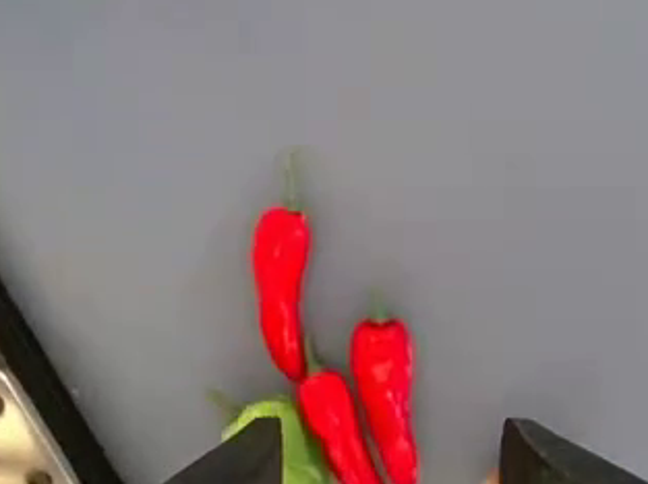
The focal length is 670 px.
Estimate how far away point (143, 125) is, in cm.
22.3
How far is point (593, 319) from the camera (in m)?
0.212
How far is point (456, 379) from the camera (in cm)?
22.5
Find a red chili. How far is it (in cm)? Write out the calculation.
Location: (379, 340)
Endpoints: (360, 400), (410, 398)
Apparent size = sqrt((410 - 360)^2 + (400 - 398)^2) = 50 px
Actual size ≈ 1.6 cm
Distance = focal length * actual size / apparent size = 670 * 1.6 / 50 = 21.4 cm
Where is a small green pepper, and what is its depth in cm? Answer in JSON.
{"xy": [301, 458], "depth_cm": 22.5}
